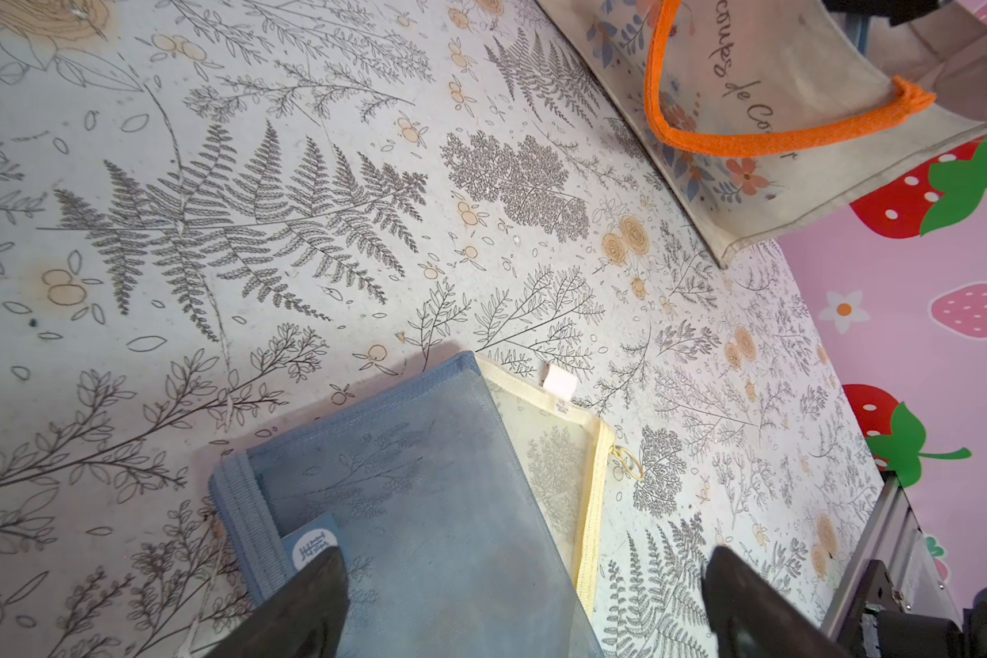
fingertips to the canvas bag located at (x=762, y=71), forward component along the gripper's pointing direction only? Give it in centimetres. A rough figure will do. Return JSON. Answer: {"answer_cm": 27}
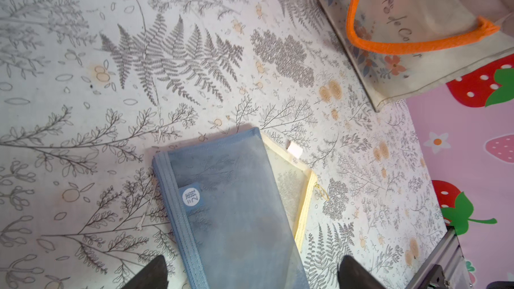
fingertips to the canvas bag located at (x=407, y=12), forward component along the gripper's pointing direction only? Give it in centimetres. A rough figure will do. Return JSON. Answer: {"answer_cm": 28}
